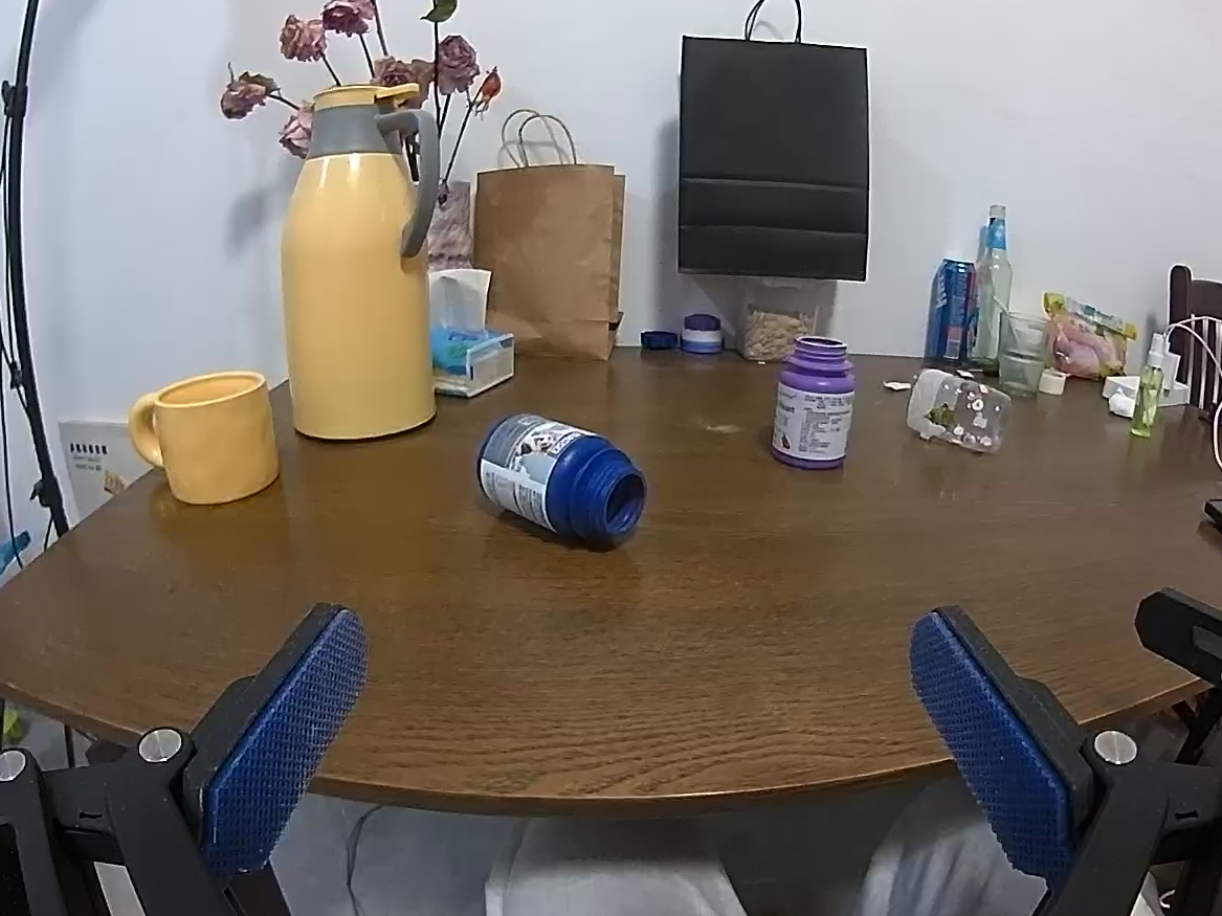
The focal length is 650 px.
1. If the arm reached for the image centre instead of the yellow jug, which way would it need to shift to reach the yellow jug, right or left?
left
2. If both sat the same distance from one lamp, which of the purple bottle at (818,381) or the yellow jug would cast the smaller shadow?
the purple bottle
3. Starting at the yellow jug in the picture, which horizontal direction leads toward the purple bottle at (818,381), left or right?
right
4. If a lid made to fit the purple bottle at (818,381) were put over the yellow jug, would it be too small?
yes
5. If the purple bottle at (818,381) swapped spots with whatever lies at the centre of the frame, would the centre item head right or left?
right
